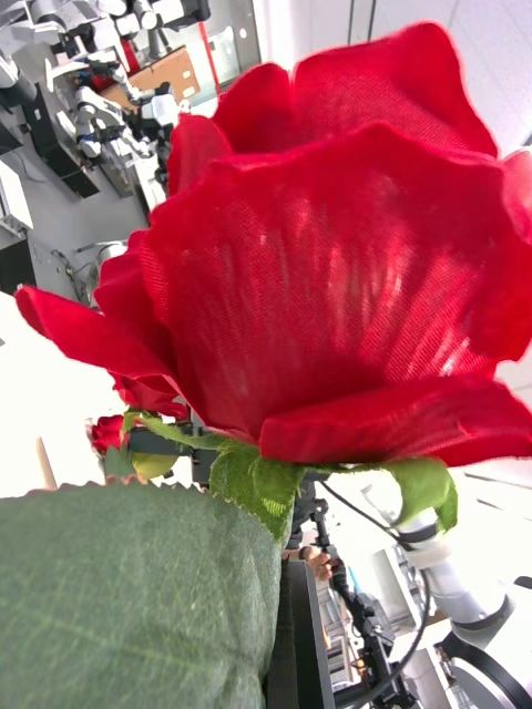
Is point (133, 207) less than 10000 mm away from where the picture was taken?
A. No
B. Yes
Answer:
B.
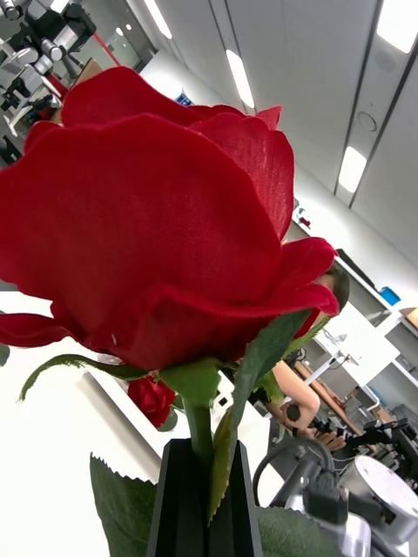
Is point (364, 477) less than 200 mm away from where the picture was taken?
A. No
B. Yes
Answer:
A.
